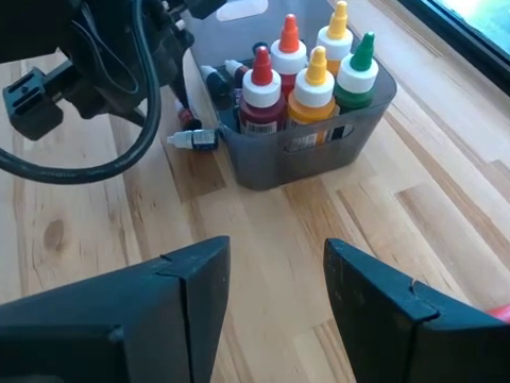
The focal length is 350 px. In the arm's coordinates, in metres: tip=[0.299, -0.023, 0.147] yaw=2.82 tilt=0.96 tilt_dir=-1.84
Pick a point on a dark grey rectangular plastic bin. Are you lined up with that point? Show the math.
Dark grey rectangular plastic bin: at (267, 166)
Where the gripper would land, going straight down: (280, 347)
Error right in the picture: about -0.005 m
Error up in the picture: about 0.128 m
Picture right, in the arm's axes = (cos(yaw), sin(yaw)) = (cos(2.82), sin(2.82)) = (-0.949, 0.316)
Picture up, in the arm's axes = (-sin(yaw), cos(yaw)) = (-0.316, -0.949)
Move = error right * picture right + error up * picture up = -0.005 * (-0.949, 0.316) + 0.128 * (-0.316, -0.949) = (-0.036, -0.123) m
Goal = tip + move = (0.299, -0.023) + (-0.036, -0.123) = (0.263, -0.146) m
Length of the move = sqrt((-0.036)^2 + (-0.123)^2) = 0.128 m
Lined up (within 0.02 m)? 0.128 >= 0.02, so no
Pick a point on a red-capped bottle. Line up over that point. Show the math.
Red-capped bottle: at (261, 101)
Where the gripper would land, going straight down: (280, 347)
Error right in the picture: about -0.006 m
Error up in the picture: about 0.138 m
Picture right, in the arm's axes = (cos(yaw), sin(yaw)) = (cos(2.82), sin(2.82)) = (-0.949, 0.316)
Picture up, in the arm's axes = (-sin(yaw), cos(yaw)) = (-0.316, -0.949)
Move = error right * picture right + error up * picture up = -0.006 * (-0.949, 0.316) + 0.138 * (-0.316, -0.949) = (-0.038, -0.133) m
Goal = tip + move = (0.299, -0.023) + (-0.038, -0.133) = (0.261, -0.156) m
Length of the move = sqrt((-0.038)^2 + (-0.133)^2) = 0.138 m
Lined up before the move (within 0.02 m)? 0.138 >= 0.02, so no
